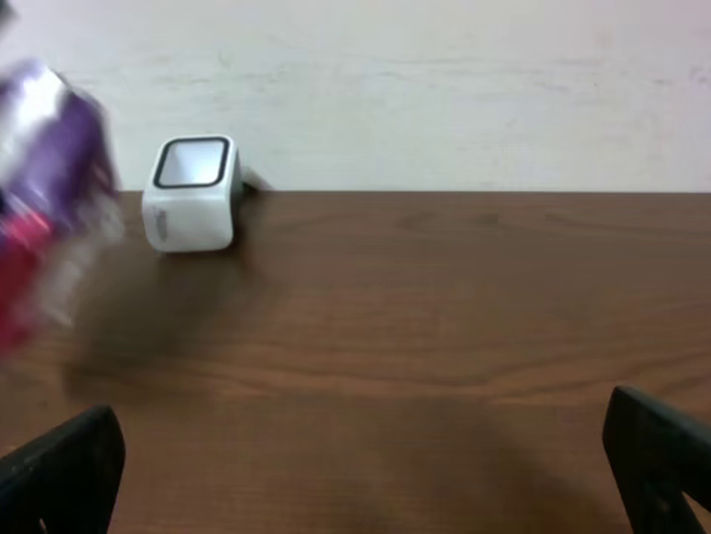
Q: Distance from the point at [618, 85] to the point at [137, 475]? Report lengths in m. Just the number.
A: 0.572
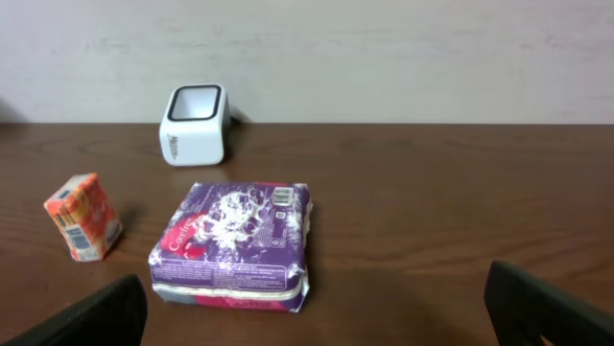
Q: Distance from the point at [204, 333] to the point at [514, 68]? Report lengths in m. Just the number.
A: 0.566
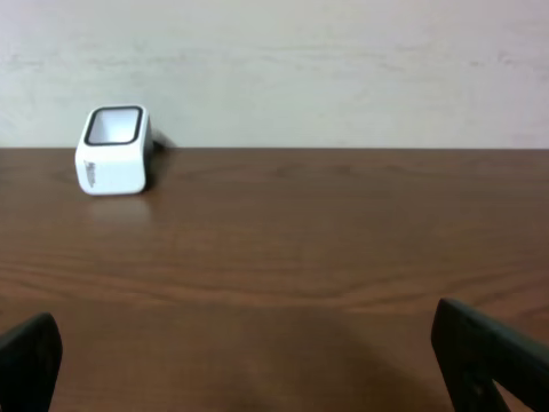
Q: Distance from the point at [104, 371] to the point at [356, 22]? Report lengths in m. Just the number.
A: 0.501
